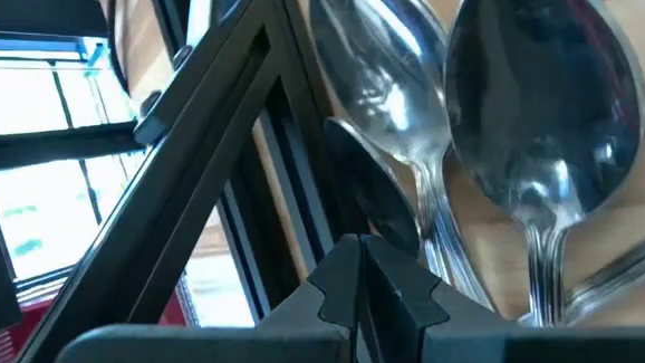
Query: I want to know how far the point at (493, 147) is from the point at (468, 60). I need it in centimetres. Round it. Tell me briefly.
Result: roughly 2cm
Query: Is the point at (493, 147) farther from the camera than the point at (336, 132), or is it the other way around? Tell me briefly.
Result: The more distant is the point at (336, 132).
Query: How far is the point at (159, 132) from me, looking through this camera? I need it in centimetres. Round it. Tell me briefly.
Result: The depth is 9cm.
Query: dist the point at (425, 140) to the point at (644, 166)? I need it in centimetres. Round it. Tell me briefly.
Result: About 5cm apart.
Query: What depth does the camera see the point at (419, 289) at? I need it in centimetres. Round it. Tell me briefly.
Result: About 7cm from the camera.
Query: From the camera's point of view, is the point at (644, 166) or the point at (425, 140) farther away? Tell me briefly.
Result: The point at (425, 140) is further away.
